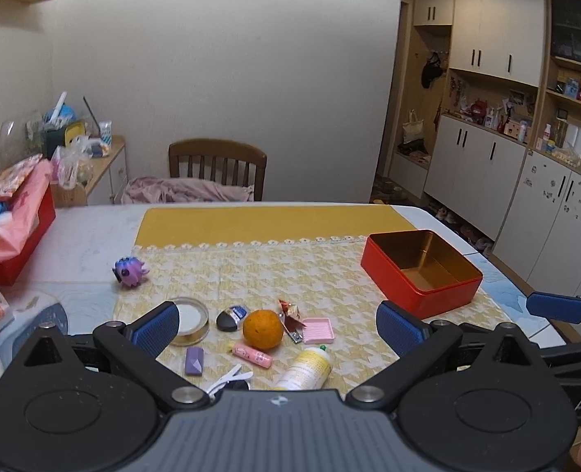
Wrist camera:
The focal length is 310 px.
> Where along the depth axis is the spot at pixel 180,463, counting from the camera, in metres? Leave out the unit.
0.04
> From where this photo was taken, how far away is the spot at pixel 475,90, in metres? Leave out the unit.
2.29
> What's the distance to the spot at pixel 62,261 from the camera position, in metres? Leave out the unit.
0.48
